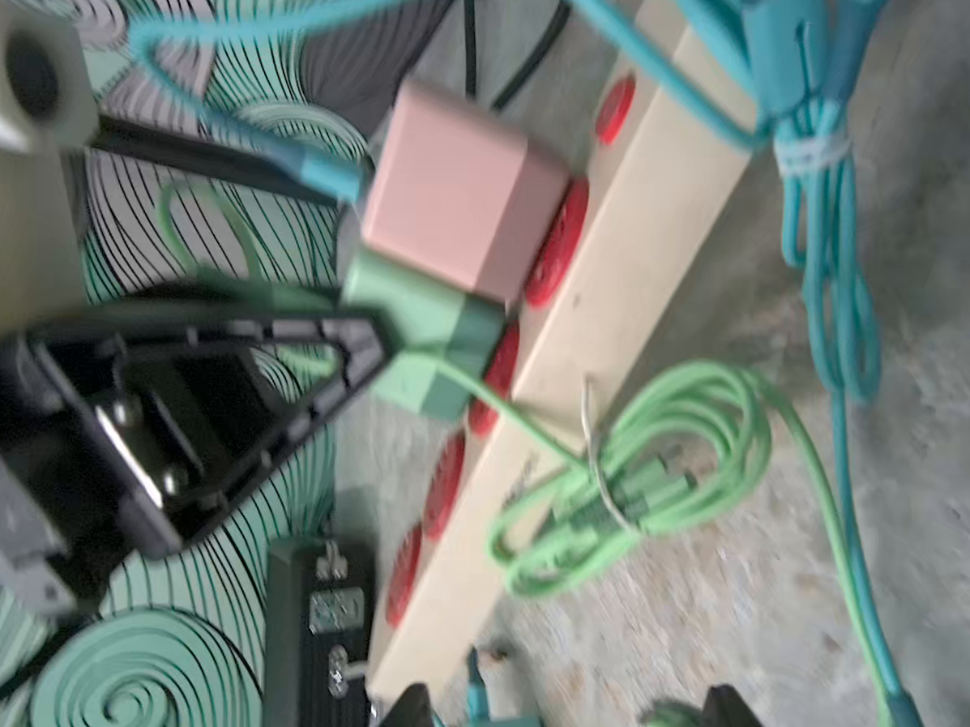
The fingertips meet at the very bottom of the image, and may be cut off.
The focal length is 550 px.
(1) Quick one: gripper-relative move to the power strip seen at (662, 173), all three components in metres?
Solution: right: 0.023, then up: 0.076, then forward: 0.078
